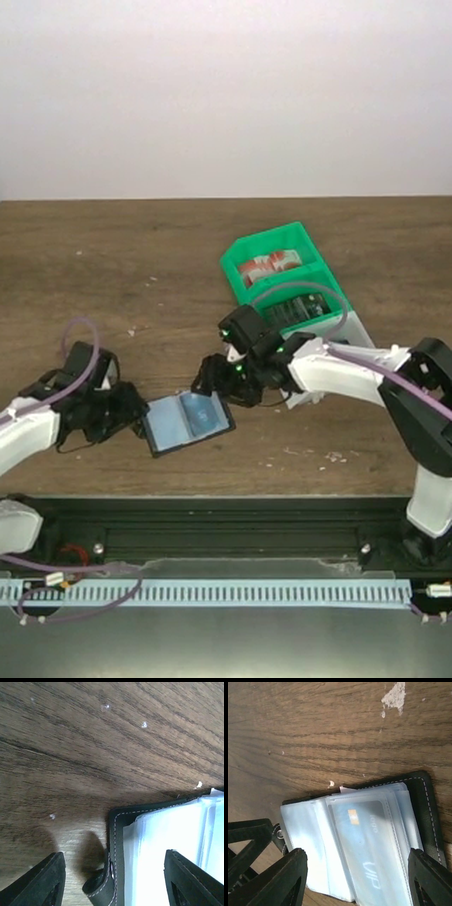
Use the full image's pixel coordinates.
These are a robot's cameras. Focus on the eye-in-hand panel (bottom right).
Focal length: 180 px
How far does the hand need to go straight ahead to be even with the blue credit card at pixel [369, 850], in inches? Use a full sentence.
The forward offset of the blue credit card at pixel [369, 850] from the gripper's fingertips along the tool axis is 0.9 in.

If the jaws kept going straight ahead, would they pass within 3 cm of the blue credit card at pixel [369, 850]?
Yes

